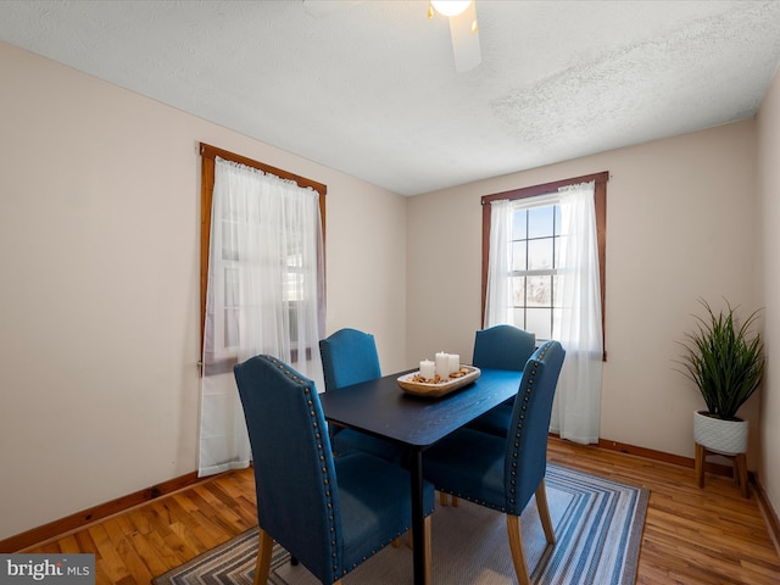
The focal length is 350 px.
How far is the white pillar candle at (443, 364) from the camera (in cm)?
199.2
